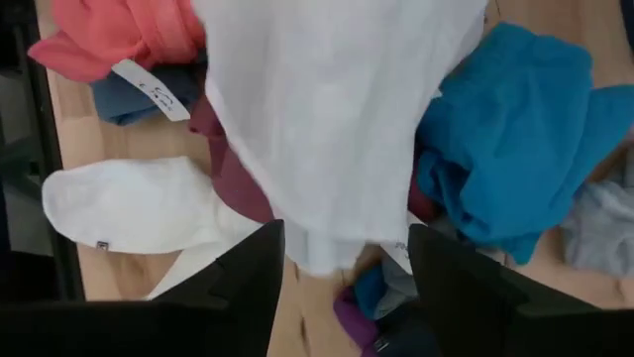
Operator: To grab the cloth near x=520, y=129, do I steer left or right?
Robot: Looks like right.
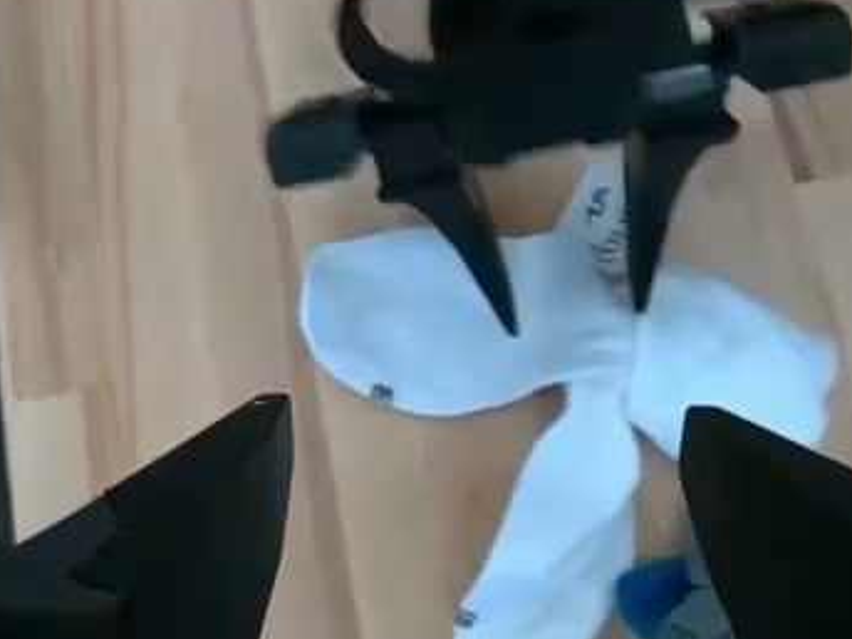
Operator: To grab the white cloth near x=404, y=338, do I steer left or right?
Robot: Looks like left.
